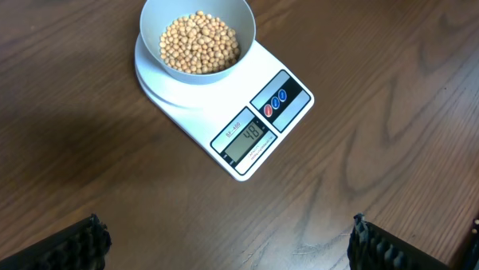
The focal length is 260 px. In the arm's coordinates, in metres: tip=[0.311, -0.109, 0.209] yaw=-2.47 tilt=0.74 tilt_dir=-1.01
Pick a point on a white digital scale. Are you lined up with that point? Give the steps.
White digital scale: pixel (238, 113)
Spot straight below the gripper: (209, 223)
Offset right in the picture ~ 0.030 m
Offset up in the picture ~ 0.129 m
Picture right, in the arm's axes = (cos(yaw), sin(yaw)) = (cos(-2.47), sin(-2.47)) = (-0.783, -0.622)
Picture up, in the arm's axes = (-sin(yaw), cos(yaw)) = (0.622, -0.783)
Move = offset right * picture right + offset up * picture up = 0.030 * (-0.783, -0.622) + 0.129 * (0.622, -0.783) = (0.057, -0.120) m
Goal = tip + move = (0.311, -0.109) + (0.057, -0.120) = (0.368, -0.229) m
Length of the move = sqrt(0.057**2 + (-0.120)**2) = 0.133 m
Lined up (within 0.02 m)? 0.133 >= 0.02, so no
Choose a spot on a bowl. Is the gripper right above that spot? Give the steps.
Bowl: pixel (155, 26)
Spot straight below the gripper: (209, 223)
Offset right in the picture ~ -0.070 m
Offset up in the picture ~ 0.210 m
Picture right, in the arm's axes = (cos(yaw), sin(yaw)) = (cos(-2.47), sin(-2.47)) = (-0.783, -0.622)
Picture up, in the arm's axes = (-sin(yaw), cos(yaw)) = (0.622, -0.783)
Move = offset right * picture right + offset up * picture up = -0.070 * (-0.783, -0.622) + 0.210 * (0.622, -0.783) = (0.185, -0.121) m
Goal = tip + move = (0.311, -0.109) + (0.185, -0.121) = (0.496, -0.230) m
Length of the move = sqrt(0.185**2 + (-0.121)**2) = 0.221 m
Lined up (within 0.02 m)? 0.221 >= 0.02, so no
